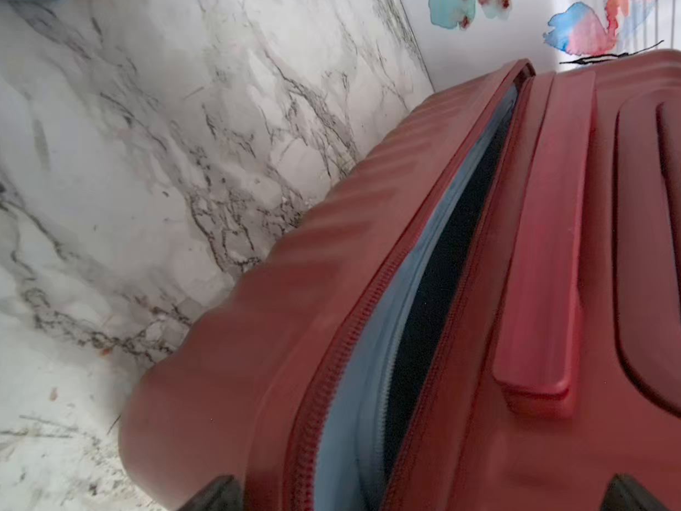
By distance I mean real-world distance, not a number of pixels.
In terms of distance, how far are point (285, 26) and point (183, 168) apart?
0.13 metres

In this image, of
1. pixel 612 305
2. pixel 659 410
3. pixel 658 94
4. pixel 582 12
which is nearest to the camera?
pixel 659 410

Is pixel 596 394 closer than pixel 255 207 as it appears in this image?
Yes

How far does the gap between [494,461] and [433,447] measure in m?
0.02

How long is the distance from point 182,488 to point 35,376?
7.8 centimetres

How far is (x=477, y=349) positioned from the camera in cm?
13.4

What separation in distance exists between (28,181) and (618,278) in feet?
0.76

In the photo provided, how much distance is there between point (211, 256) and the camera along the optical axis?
8.76 inches

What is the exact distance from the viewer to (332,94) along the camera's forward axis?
31.3cm

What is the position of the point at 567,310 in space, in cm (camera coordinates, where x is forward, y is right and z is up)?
(11.6, 8.0, -1.8)

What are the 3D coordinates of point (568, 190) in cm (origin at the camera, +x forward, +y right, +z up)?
(15.6, 10.5, 2.9)

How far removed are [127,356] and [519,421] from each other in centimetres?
17.0

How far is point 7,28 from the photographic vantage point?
0.17 meters

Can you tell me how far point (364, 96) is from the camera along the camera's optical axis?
0.35 m

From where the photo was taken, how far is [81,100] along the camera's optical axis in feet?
0.61

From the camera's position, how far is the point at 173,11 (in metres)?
0.22

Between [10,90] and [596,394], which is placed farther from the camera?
[10,90]

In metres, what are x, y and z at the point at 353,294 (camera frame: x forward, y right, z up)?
(0.123, 0.005, -0.012)

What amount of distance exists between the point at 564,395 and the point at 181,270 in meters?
0.18

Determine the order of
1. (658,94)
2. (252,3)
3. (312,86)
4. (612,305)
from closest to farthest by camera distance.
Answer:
(612,305), (658,94), (252,3), (312,86)

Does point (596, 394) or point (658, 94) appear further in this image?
point (658, 94)

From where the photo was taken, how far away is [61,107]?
18.2cm

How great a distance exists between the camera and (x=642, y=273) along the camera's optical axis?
0.412ft
